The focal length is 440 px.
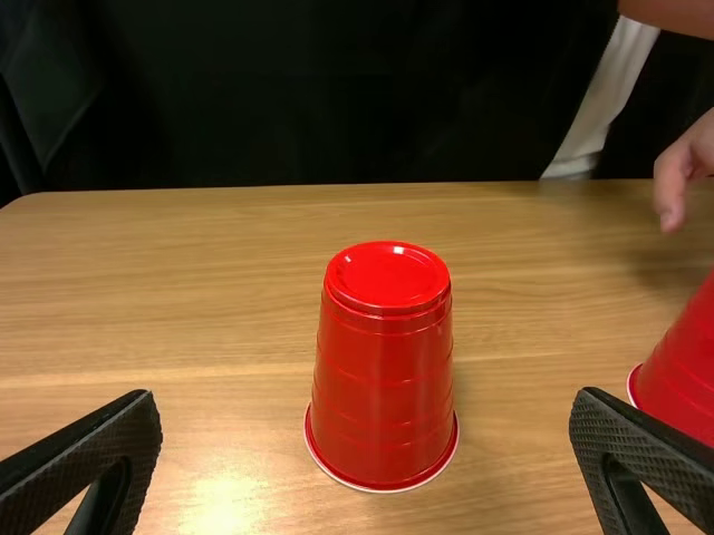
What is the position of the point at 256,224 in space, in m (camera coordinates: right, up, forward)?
(-0.120, 0.047, 0.501)

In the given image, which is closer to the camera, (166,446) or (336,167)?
(166,446)

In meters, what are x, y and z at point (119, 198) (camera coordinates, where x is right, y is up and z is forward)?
(-0.311, 0.086, 0.560)

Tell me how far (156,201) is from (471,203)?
1.314ft

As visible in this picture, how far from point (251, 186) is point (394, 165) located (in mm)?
205

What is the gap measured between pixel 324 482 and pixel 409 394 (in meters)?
0.08

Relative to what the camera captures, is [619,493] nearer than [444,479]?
Yes

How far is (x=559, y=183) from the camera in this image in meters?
0.62

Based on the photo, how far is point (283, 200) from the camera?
56.1 cm

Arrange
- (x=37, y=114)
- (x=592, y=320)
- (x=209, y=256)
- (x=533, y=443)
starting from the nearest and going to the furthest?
(x=533, y=443)
(x=592, y=320)
(x=209, y=256)
(x=37, y=114)

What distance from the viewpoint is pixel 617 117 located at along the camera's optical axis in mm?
624

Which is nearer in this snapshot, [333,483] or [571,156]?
[333,483]

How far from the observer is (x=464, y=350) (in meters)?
0.33

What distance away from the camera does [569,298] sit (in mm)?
382

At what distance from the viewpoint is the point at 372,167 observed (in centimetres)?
63.4

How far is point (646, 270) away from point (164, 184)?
24.45 inches

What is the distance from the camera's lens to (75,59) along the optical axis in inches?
21.80

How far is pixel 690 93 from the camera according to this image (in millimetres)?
613

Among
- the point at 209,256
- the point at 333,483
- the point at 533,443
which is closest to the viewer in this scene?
the point at 333,483

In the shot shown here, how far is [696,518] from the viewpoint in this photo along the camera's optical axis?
5.5 cm

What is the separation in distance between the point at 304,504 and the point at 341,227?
0.32 metres

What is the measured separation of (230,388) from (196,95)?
0.44 meters

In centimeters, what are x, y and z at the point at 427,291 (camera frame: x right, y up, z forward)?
(3.1, -1.2, 20.2)
